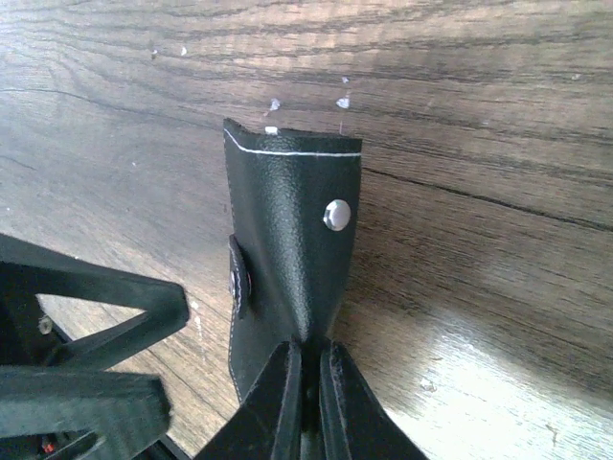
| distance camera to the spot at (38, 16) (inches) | 11.2 |
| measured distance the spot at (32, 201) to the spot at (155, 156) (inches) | 7.5 |
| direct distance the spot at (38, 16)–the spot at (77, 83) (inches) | 3.3 |
